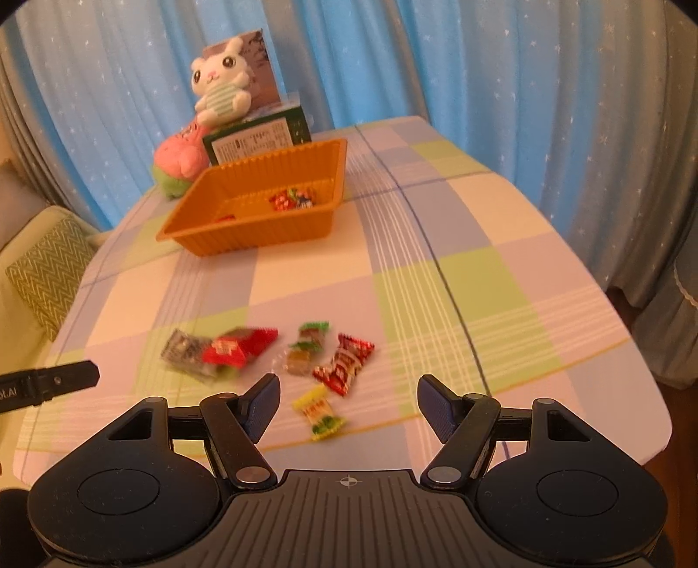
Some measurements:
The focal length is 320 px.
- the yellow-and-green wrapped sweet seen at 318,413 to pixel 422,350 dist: 10.6 centimeters
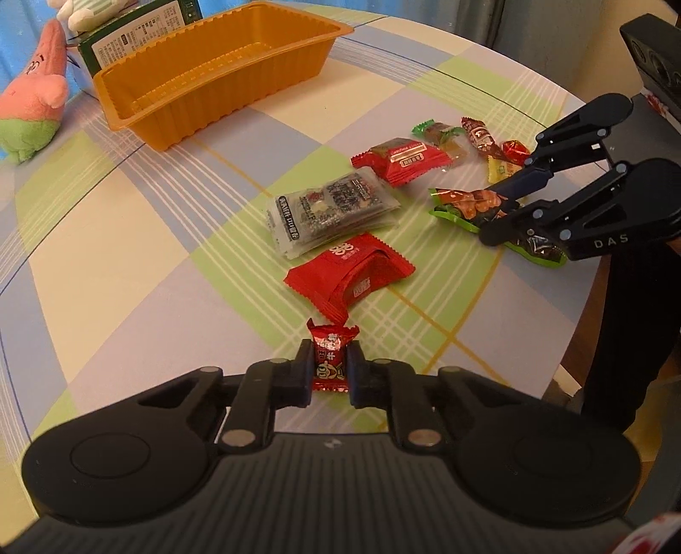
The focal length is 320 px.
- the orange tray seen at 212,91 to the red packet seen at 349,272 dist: 21.8 centimeters
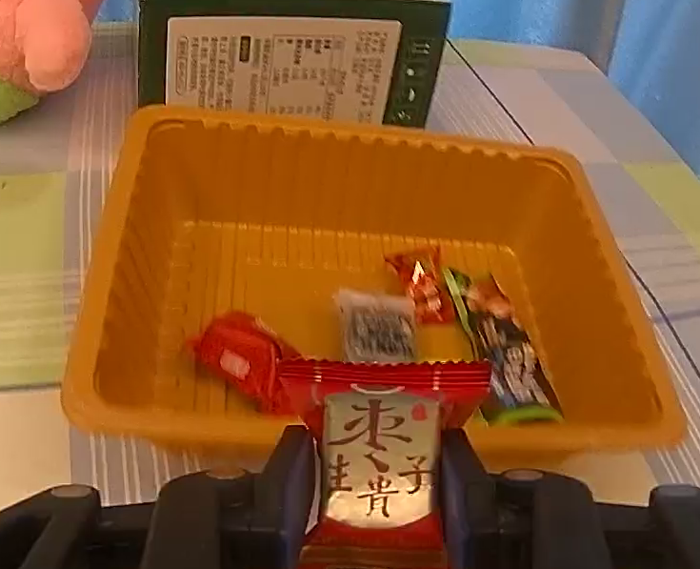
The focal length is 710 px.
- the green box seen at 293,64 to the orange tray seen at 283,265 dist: 13.3 centimeters
